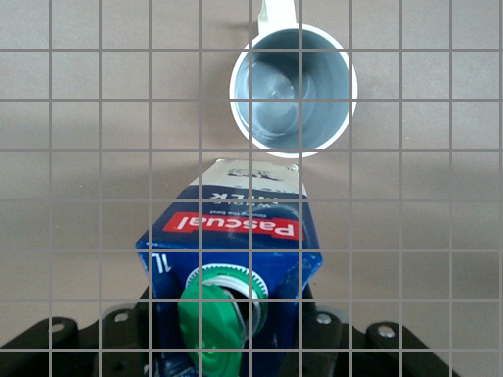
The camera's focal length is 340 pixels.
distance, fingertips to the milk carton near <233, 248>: 2.5 in.
